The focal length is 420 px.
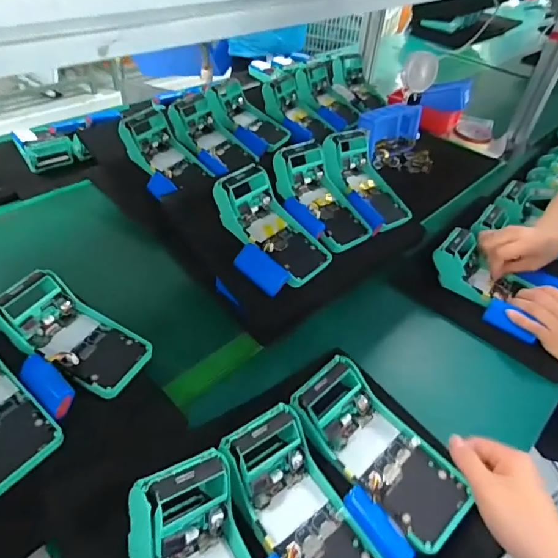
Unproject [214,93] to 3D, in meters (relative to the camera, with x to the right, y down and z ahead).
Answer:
(-0.121, -0.347, 0.756)

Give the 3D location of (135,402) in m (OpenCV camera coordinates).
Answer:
(-0.153, 0.129, 0.449)

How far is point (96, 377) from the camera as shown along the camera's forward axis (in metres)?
0.454

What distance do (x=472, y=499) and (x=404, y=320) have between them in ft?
0.890

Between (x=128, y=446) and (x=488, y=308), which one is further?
(x=488, y=308)

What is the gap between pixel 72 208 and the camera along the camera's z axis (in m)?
0.778

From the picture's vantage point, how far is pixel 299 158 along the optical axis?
0.669 metres

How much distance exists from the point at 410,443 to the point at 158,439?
252 mm

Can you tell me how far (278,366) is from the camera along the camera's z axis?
0.521m

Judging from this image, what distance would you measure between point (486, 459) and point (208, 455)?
9.89 inches

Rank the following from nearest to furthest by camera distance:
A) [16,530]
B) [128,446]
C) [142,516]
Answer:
[142,516]
[16,530]
[128,446]

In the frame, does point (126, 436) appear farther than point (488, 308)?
No

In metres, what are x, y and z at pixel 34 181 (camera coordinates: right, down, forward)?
(-0.446, -0.179, 0.747)

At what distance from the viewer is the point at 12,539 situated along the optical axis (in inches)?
14.18

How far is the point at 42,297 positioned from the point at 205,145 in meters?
0.411

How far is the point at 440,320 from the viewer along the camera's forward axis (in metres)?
0.603

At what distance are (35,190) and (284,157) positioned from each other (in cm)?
47.1

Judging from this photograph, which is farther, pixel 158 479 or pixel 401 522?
pixel 401 522

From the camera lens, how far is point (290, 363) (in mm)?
530

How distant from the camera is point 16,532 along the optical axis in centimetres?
36.2

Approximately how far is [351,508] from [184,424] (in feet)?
0.611

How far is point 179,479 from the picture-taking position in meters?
0.322

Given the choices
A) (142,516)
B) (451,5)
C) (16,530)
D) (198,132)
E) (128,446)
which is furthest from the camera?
(451,5)
